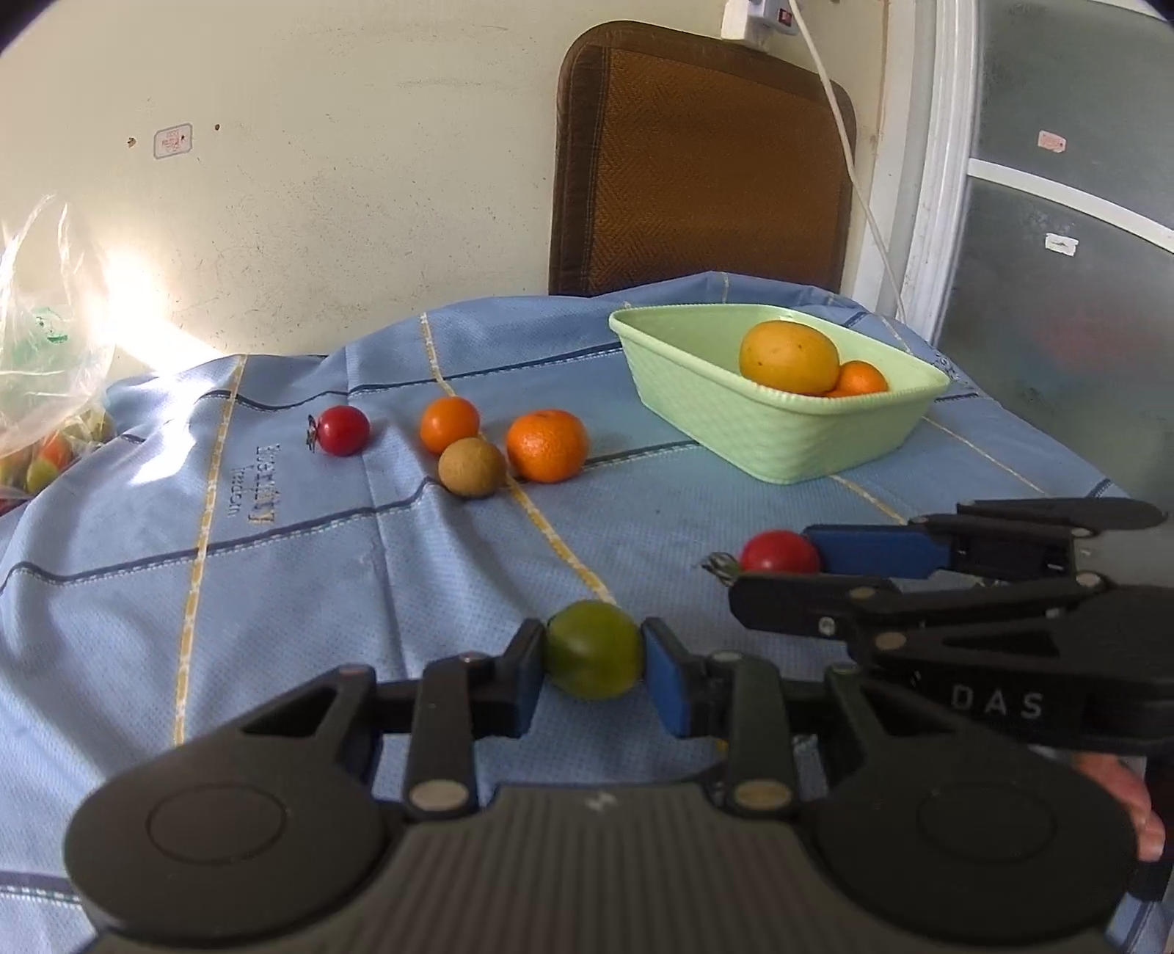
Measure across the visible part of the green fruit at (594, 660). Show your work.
True span: about 2.7 cm
Edge pixels: (591, 600), (597, 700)
Span in the image = sqrt((597 - 591)^2 + (700 - 600)^2) = 100 px
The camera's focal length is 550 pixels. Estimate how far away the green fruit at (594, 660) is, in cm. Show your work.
Distance = focal length * true span / span in the image = 550 * 2.7 / 100 = 14.8 cm
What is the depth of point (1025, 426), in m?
0.384
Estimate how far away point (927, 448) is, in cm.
31.4
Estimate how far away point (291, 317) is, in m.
0.376
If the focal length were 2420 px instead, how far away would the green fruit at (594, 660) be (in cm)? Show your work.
Distance = focal length * true span / span in the image = 2420 * 2.7 / 100 = 65.3 cm
